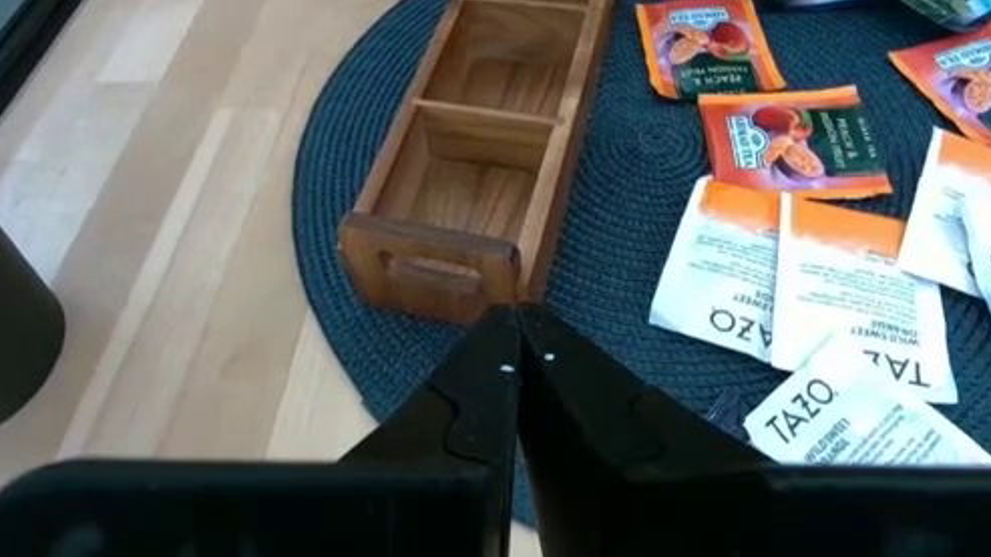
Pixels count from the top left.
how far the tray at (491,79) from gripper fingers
25.0 centimetres

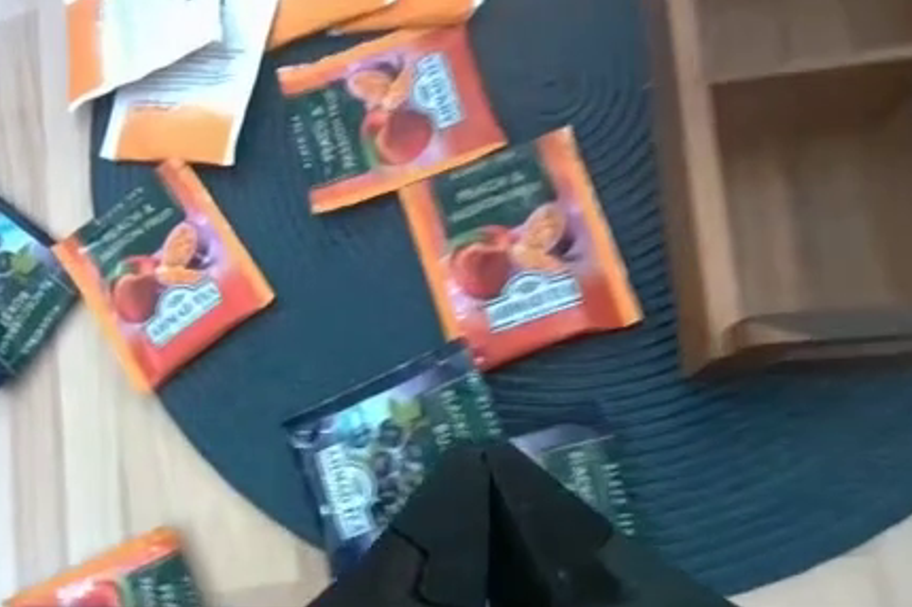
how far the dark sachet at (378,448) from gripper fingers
13.6 centimetres

